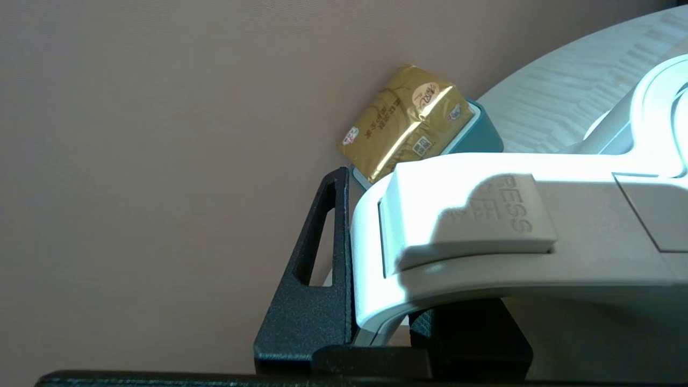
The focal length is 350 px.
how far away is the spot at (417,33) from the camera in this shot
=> About 17.7 inches.
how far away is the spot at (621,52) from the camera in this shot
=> About 17.9 inches.
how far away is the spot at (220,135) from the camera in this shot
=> About 15.4 inches.
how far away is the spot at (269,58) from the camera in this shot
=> About 14.6 inches.
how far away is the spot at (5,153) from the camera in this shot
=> About 11.9 inches.
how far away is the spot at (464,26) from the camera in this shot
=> About 19.0 inches.
